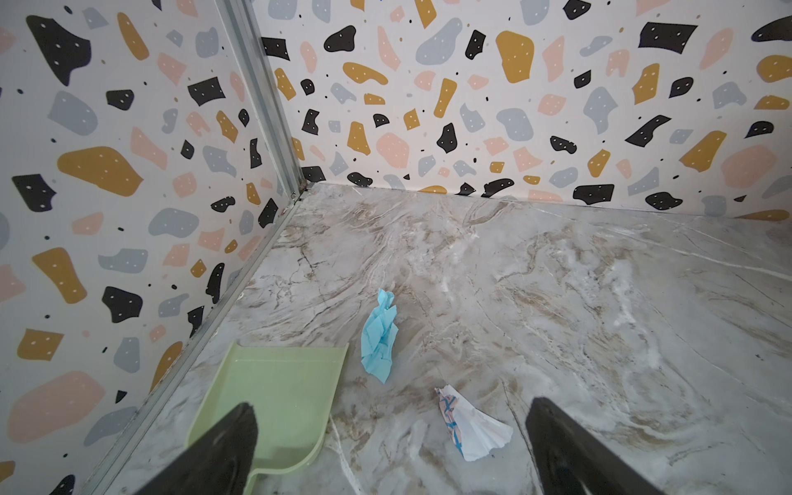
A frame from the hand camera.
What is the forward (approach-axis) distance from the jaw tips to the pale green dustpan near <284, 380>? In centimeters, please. 14.4 centimeters.
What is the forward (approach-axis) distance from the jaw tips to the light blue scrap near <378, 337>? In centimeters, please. 17.0 centimeters.
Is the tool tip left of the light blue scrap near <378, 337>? Nope.
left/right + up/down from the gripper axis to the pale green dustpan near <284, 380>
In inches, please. Shift 4.2 inches to the left and 5.6 inches down.
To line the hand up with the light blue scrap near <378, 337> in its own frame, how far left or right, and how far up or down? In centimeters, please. To center the light blue scrap near <378, 337> on the tool axis, the gripper moves 1.0 centimeters to the left and 11.3 centimeters down.
